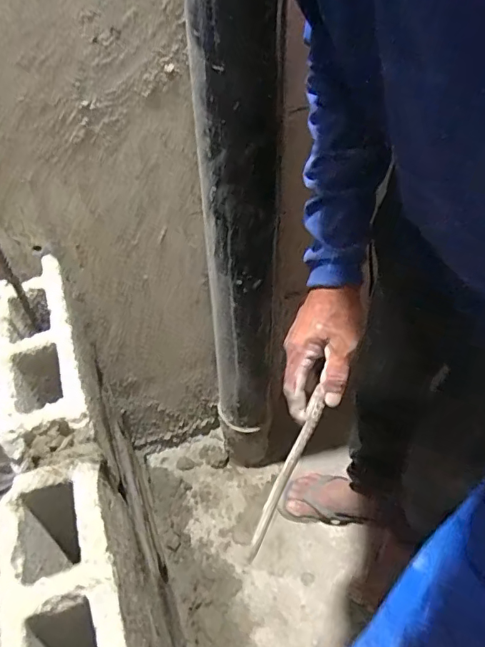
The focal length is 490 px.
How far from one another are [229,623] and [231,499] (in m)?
0.257

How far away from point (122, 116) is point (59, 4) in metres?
0.135

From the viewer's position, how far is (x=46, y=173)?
657mm

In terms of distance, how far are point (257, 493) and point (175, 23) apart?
3.153 feet

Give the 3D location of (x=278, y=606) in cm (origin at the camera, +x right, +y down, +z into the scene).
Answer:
(7.3, 57.8, 100.7)

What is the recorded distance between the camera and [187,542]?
1.085 metres

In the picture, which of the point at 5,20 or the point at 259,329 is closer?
the point at 5,20

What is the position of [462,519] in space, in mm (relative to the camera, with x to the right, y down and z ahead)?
(138, 123, 309)

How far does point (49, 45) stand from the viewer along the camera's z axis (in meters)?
0.559

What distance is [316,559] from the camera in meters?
1.058

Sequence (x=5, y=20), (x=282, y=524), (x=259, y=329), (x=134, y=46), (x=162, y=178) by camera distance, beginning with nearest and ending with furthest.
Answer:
(x=5, y=20) < (x=134, y=46) < (x=162, y=178) < (x=259, y=329) < (x=282, y=524)

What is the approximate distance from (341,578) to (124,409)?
0.578 meters

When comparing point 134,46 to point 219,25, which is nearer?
point 219,25

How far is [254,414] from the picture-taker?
1.090m

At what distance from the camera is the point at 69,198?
27.13 inches

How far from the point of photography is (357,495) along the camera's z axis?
1.084 m

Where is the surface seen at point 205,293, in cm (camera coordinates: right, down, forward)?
(-6.8, -5.6, 90.5)

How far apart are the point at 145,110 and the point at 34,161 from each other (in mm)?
160

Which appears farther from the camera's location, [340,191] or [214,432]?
[214,432]

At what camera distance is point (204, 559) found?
41.83 inches

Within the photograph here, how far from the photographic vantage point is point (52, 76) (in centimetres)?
58.2

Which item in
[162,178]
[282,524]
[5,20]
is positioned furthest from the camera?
[282,524]

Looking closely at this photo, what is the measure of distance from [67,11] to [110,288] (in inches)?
16.02
